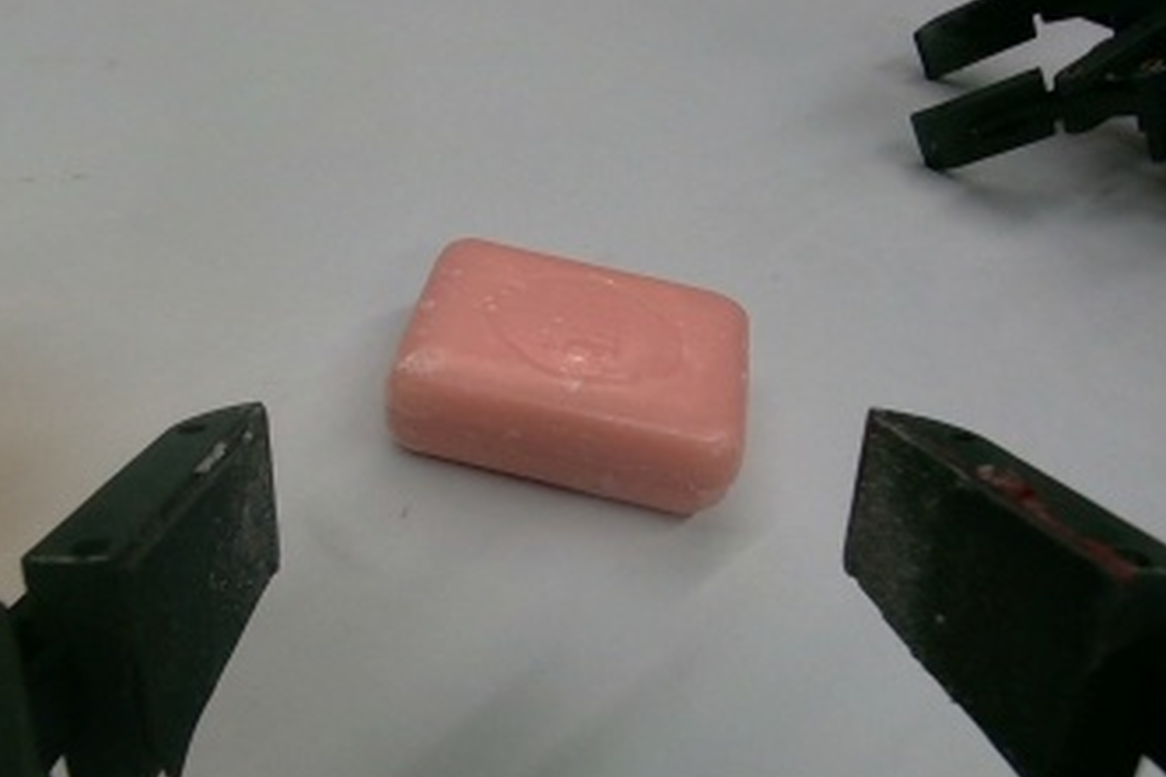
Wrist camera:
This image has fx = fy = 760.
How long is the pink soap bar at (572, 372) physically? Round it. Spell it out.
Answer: Three inches
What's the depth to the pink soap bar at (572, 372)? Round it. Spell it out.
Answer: Six inches
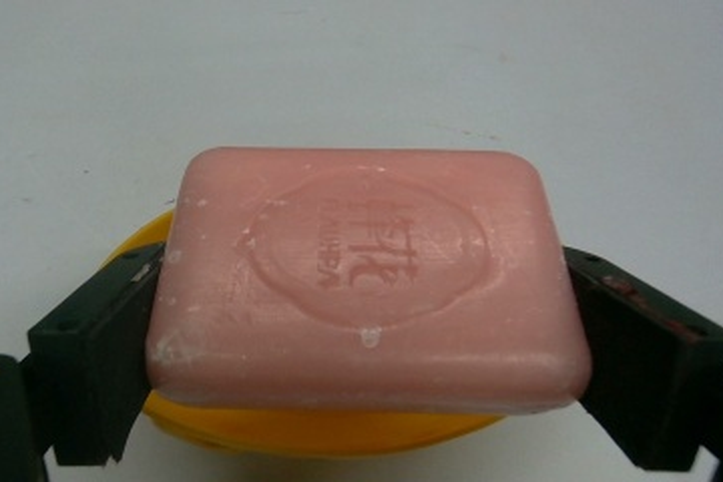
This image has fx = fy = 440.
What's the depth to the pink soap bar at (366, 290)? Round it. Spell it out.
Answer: Three inches
